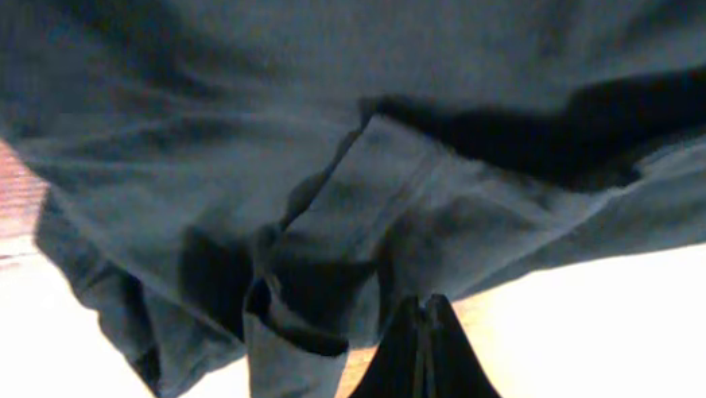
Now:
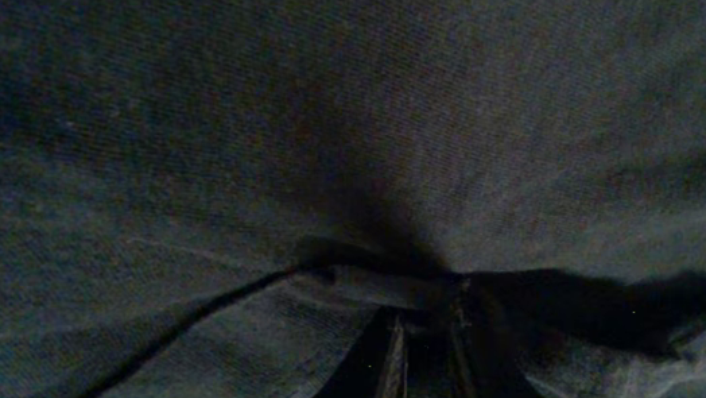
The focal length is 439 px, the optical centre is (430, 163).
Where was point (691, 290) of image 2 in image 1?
[646, 123]
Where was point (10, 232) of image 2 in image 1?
[219, 119]
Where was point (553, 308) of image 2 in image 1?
[537, 143]
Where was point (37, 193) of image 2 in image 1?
[228, 96]
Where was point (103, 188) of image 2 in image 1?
[257, 89]
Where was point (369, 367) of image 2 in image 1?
on the gripper
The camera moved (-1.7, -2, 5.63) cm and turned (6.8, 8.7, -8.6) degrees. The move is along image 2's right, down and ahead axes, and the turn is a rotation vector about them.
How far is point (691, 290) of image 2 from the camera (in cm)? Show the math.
In image 1: (646, 123)
Lens distortion: small
Corrected for the turn = (646, 123) rotated by (-6.8, -8.7, 8.6) degrees = (568, 202)
Shift in x = 568 - 691 = -123 px
Pixels from centre = 568 - 430 = 138 px
Depth = (focal length × move right - pixels from centre × move ahead) / shift = (439 × (-1.7) - 138 × 5.63) / (-123) = (-746.3 - 776.94) / (-123) = -1523.24 / (-123) = 12.4 cm
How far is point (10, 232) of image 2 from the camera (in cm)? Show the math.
In image 1: (219, 119)
Lens distortion: small
Corrected for the turn = (219, 119) rotated by (-6.8, -8.7, 8.6) degrees = (139, 131)
Shift in x = 139 - 10 = 129 px
Pixels from centre = 139 - 430 = -291 px
Depth = (focal length × move right - pixels from centre × move ahead) / shift = (439 × (-1.7) - (-291) × 5.63) / 129 = (-746.3 - (-1638.33)) / 129 = 892.03 / 129 = 6.9 cm
